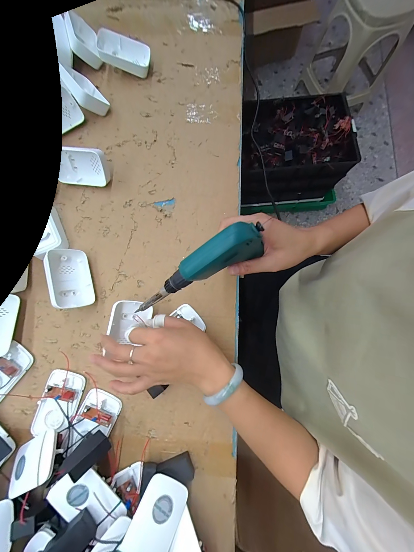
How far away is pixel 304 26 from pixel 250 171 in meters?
1.004

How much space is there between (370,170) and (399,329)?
150.5 cm

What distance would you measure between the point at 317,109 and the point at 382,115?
2.793ft

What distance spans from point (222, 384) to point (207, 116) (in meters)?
0.481

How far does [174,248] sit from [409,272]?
0.304m

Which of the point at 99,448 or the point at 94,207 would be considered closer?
the point at 99,448

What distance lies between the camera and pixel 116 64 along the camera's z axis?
16.23 inches

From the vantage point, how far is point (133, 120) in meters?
0.417

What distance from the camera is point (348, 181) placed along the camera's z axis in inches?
48.41

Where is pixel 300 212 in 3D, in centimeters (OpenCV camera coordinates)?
(52.2, -35.8, 116.4)

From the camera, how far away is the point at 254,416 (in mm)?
257

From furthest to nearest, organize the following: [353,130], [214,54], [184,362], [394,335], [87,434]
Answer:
[353,130] > [214,54] > [87,434] > [184,362] > [394,335]

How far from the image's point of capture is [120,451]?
0.313 m

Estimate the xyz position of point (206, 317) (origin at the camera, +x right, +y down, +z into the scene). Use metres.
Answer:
(-0.001, 0.069, 0.347)

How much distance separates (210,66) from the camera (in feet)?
1.406

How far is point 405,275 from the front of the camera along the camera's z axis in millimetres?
182

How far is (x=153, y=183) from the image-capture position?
393mm

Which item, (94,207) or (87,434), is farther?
(94,207)

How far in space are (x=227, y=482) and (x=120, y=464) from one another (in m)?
0.161

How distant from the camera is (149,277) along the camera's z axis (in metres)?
0.362

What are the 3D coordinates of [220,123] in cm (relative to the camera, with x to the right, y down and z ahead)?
(2.7, -30.3, 41.3)

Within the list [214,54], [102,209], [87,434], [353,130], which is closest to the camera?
[87,434]

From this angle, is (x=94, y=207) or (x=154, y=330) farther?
(x=94, y=207)
